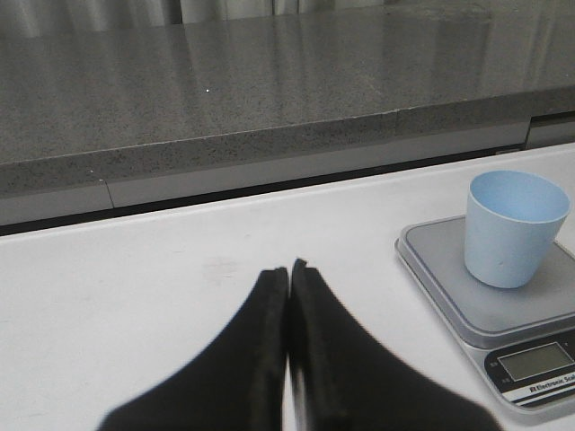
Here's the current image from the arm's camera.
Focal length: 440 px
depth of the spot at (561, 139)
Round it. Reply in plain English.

The spot at (561, 139) lies at roughly 26 inches from the camera.

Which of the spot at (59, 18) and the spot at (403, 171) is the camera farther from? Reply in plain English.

When the spot at (59, 18) and the spot at (403, 171) are compared by camera distance, the farther is the spot at (59, 18).

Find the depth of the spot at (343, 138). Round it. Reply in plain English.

In camera coordinates, the spot at (343, 138) has a depth of 22 inches.

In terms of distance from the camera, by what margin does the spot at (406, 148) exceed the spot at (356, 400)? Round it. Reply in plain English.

The additional distance from the camera to the spot at (406, 148), beyond the spot at (356, 400), is 22 inches.

